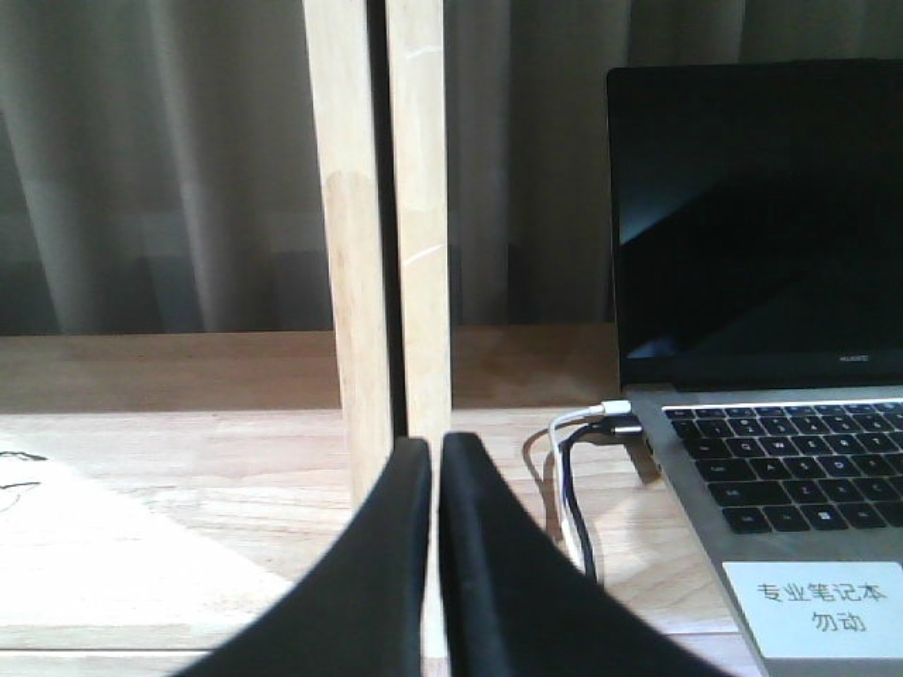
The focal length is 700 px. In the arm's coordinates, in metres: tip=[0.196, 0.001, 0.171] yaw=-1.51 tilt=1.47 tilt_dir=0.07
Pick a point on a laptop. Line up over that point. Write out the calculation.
Laptop: at (756, 175)
Going straight down, the gripper lands: below the image
Gap right in the image ≈ 0.215 m
Gap up in the image ≈ 0.360 m
Image right, in the arm's axes = (cos(yaw), sin(yaw)) = (cos(-1.51), sin(-1.51)) = (0.061, -0.998)
Image up, in the arm's axes = (-sin(yaw), cos(yaw)) = (0.998, 0.061)
Move = gap right × image right + gap up × image up = 0.215 × (0.061, -0.998) + 0.360 × (0.998, 0.061) = (0.372, -0.193) m
Goal = tip + move = (0.196, 0.001) + (0.372, -0.193) = (0.568, -0.192) m
Distance to move = √(0.372² + (-0.193)²) = 0.419 m
Lined up before moving (within 0.02 m)? 0.419 ≥ 0.02, so no
